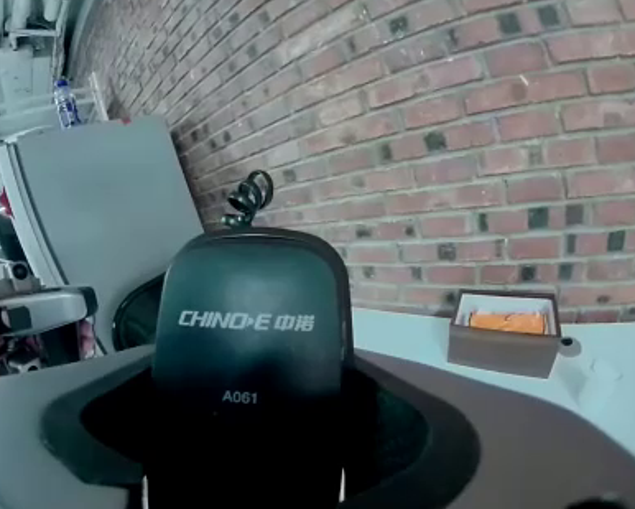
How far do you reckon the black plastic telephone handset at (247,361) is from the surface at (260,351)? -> 6 mm
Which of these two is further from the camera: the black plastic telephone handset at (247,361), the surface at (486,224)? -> the surface at (486,224)
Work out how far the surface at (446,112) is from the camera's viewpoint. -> 429 mm
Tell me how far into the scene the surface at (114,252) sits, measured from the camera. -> 569 mm
